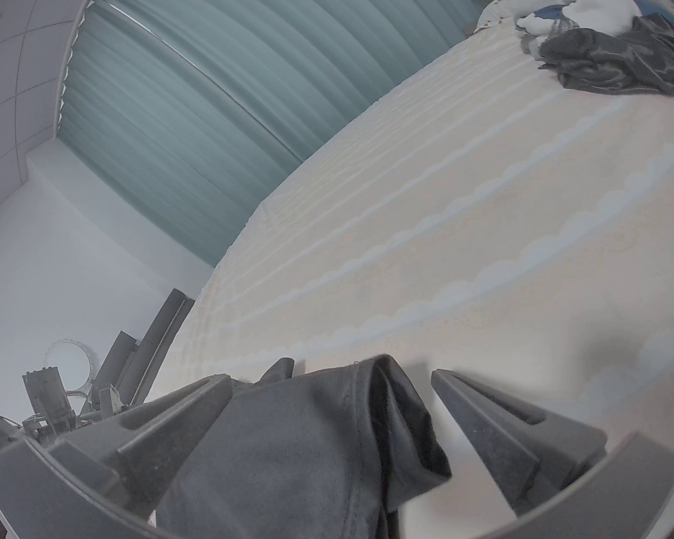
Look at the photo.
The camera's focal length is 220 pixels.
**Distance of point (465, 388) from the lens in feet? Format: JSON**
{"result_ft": 0.2}

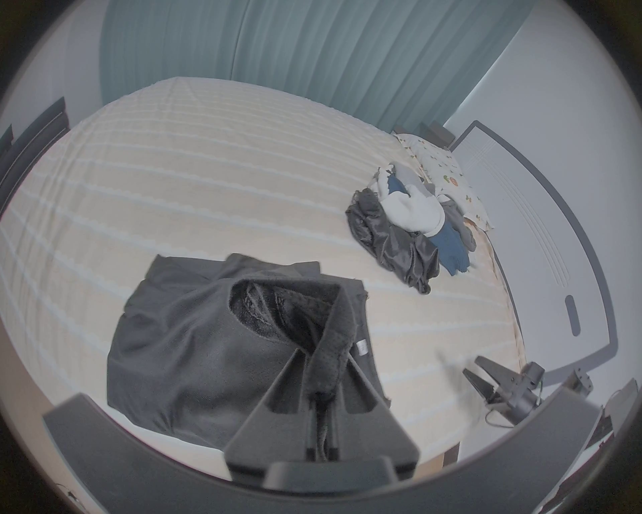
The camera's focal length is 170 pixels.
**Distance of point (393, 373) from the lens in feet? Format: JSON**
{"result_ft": 0.7}

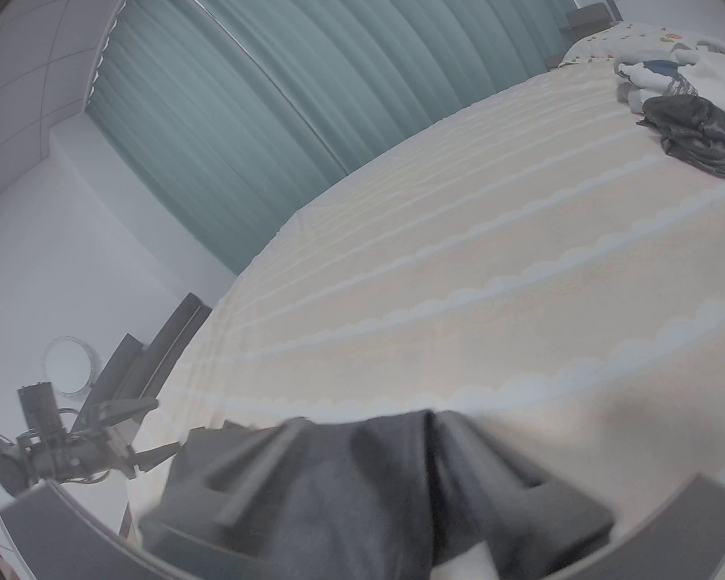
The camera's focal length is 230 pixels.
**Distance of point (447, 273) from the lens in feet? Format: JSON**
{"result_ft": 0.6}

